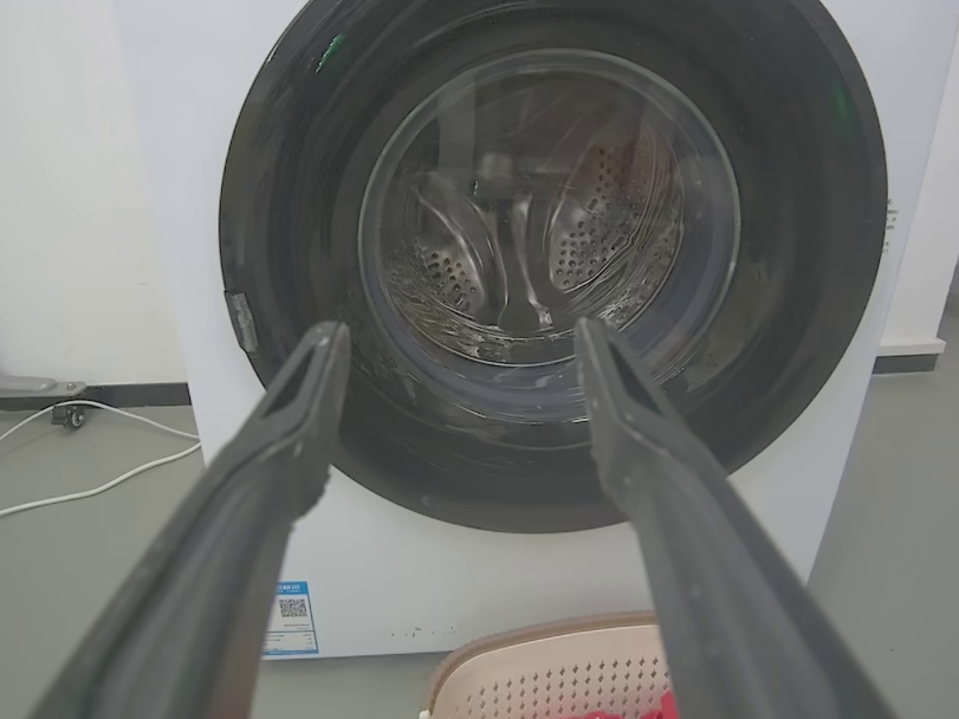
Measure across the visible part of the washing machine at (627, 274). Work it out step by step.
True span ≈ 59.5 cm
Opposite edges: (167, 274), (894, 274)
Span in the image = 894 − 167 = 727 px
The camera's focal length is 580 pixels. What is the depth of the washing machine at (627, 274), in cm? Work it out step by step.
Distance = focal length × true span ÷ span in the image = 580 × 59.5 ÷ 727 = 47.5 cm
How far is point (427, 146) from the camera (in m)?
0.454
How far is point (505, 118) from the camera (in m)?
0.450
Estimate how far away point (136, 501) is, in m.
0.903
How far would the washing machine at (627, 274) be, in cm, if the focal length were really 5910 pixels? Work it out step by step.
Distance = focal length × true span ÷ span in the image = 5910 × 59.5 ÷ 727 = 483.7 cm
